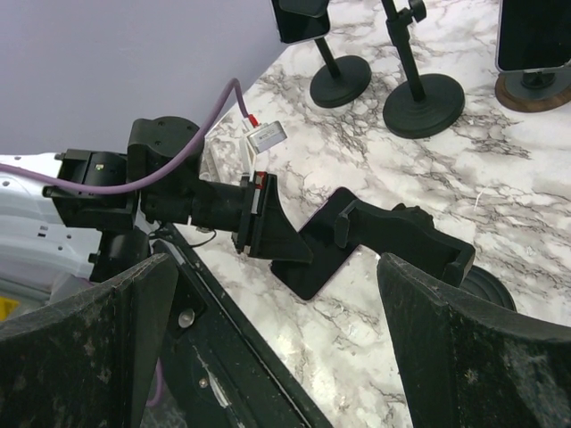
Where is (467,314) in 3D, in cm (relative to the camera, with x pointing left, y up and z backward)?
(-4.2, -2.3, -8.1)

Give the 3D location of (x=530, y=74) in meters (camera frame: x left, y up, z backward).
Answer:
(-0.305, 0.179, -0.434)

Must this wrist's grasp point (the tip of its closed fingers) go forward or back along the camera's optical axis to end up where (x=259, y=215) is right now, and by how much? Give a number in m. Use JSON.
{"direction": "forward", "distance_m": 0.251}

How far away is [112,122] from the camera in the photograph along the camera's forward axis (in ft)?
2.243

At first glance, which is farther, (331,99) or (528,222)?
(331,99)

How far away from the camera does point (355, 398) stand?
373mm

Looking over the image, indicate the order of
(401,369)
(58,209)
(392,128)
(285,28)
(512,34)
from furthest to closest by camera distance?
(392,128)
(285,28)
(512,34)
(58,209)
(401,369)

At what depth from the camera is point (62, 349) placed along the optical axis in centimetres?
7.5

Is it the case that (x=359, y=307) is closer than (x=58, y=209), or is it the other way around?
(x=58, y=209)

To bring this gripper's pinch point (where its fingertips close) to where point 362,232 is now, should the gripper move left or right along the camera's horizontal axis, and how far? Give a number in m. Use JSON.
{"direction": "right", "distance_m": 0.052}

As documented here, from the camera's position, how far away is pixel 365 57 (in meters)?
0.628

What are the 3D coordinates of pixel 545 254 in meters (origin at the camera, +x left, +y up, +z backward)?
(-0.263, -0.039, -0.352)

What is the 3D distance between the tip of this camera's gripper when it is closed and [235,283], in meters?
0.392

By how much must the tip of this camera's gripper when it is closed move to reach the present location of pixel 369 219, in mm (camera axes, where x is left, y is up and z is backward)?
(-55, 18, -64)

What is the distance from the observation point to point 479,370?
0.069 m

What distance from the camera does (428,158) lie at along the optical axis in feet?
1.539

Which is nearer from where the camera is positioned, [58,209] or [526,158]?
[58,209]

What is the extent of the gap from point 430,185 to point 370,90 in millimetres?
220

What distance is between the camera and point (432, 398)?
0.305 ft

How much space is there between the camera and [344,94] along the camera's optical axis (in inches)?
23.11

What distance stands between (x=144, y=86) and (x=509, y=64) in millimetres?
616

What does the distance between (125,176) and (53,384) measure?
334mm

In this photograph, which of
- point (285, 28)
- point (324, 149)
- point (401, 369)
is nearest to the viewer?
point (401, 369)

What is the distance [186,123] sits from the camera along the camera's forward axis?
1.139 feet

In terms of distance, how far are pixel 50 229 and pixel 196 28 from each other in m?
0.483

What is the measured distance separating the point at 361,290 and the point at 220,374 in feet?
0.720

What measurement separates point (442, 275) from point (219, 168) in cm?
54.4
